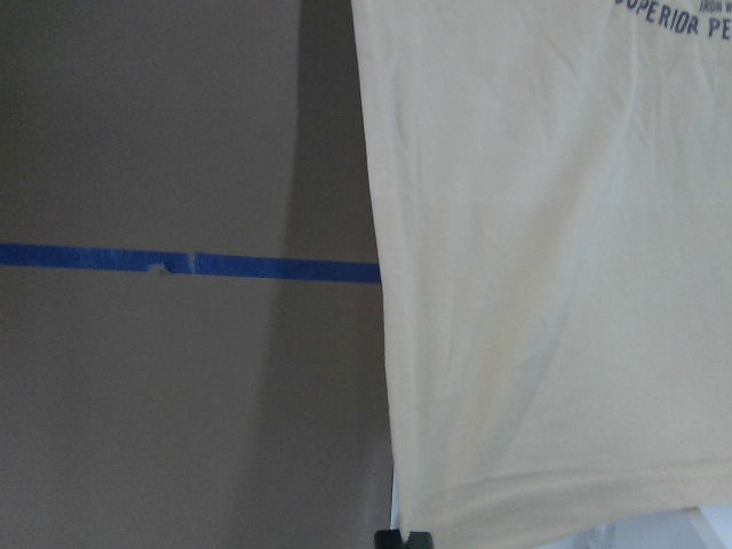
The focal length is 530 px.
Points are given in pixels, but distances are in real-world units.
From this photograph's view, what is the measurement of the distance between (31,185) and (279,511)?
0.200 m

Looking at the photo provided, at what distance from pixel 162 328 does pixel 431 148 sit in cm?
15.3

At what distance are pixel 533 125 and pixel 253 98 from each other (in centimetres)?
13.6

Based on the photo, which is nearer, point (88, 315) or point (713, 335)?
point (88, 315)

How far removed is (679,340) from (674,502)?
8.5 cm

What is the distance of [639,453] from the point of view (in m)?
0.276

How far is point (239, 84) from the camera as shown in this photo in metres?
0.253

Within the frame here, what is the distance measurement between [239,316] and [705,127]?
0.856ft

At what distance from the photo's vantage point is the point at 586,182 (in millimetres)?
261

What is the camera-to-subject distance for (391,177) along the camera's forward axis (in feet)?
0.762

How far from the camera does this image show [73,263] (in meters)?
0.250

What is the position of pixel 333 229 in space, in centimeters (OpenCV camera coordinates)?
(-1.7, -2.4, 26.5)

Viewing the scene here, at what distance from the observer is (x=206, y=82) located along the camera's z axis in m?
0.251

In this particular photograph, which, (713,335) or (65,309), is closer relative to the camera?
(65,309)

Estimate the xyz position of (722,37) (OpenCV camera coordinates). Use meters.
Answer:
(0.184, -0.125, 0.274)

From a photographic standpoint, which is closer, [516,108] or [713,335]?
[516,108]

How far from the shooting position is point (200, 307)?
25.8 cm

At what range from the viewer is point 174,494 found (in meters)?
0.267

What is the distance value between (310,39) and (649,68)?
0.174 metres

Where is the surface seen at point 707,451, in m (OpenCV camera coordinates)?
(0.185, 0.094, 0.288)

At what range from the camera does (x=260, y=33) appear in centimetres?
25.1
